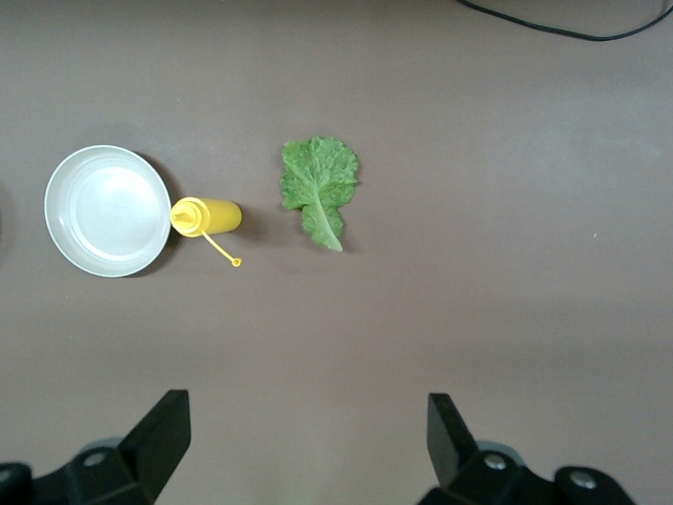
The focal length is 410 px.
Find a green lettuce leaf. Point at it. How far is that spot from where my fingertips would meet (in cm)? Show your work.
Where the fingertips would meet: pixel (312, 402), depth: about 16.4 cm
Green lettuce leaf: pixel (319, 185), depth: about 59.2 cm
Ahead = object depth - fingertip depth = 59.2 - 16.4 = 42.8 cm
Right of the fingertips: about -1.8 cm
Down from the fingertips: about -15.9 cm
Total distance = sqrt(ahead^2 + right^2 + down^2) = sqrt(42.8^2 + (-1.8)^2 + (-15.9)^2) = 45.7 cm
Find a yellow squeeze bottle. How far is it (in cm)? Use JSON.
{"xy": [210, 217], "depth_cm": 49.2}
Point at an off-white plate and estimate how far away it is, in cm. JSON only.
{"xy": [107, 210], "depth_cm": 63.0}
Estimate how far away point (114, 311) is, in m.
0.66
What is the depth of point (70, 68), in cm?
61.6
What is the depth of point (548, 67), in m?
0.58
